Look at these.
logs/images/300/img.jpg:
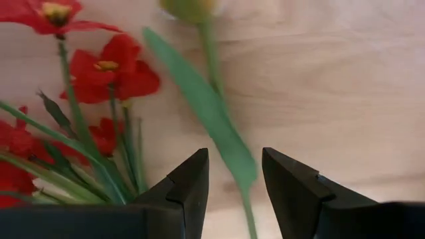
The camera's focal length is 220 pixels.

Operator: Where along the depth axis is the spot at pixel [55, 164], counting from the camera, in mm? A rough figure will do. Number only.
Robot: 122
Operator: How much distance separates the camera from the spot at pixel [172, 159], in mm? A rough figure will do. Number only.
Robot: 136
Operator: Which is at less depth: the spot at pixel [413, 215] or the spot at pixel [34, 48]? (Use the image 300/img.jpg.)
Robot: spot at pixel [413, 215]
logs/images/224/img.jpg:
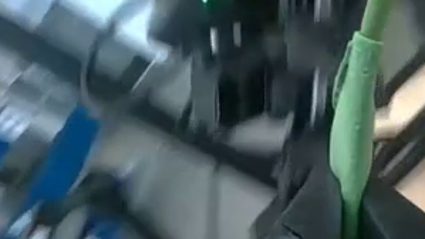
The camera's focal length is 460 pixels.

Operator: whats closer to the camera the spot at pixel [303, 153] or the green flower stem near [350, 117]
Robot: green flower stem near [350, 117]
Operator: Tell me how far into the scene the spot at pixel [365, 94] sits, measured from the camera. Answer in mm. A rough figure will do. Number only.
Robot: 98
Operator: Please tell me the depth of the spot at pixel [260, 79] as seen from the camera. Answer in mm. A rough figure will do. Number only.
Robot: 327
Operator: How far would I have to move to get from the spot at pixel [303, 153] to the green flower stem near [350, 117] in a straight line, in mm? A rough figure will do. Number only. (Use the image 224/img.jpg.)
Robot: 229
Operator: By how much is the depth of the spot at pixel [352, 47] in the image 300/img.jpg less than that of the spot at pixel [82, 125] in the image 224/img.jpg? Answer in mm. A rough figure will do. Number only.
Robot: 4241
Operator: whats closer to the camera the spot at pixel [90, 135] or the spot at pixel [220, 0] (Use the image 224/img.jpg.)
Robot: spot at pixel [220, 0]
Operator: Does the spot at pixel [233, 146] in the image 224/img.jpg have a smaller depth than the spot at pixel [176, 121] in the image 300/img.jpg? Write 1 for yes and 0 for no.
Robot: 0
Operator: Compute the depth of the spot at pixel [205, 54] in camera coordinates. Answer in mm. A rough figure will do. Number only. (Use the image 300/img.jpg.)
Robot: 110
